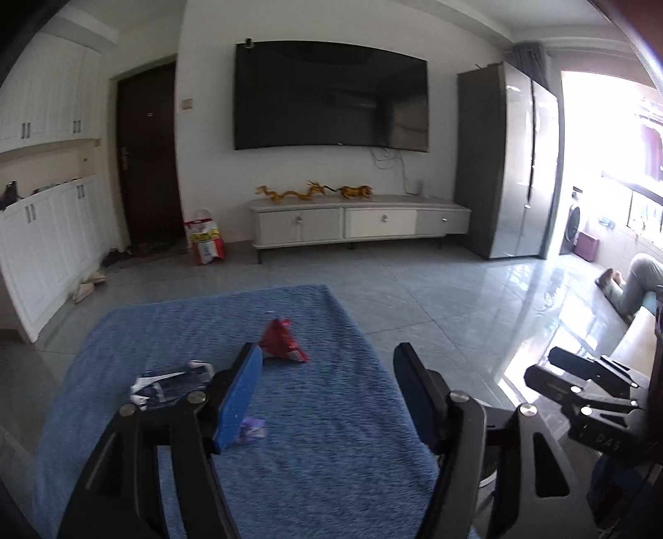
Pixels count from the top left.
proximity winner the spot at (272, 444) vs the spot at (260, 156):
The spot at (272, 444)
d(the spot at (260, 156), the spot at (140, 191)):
5.0 ft
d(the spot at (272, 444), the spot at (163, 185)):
8.8 ft
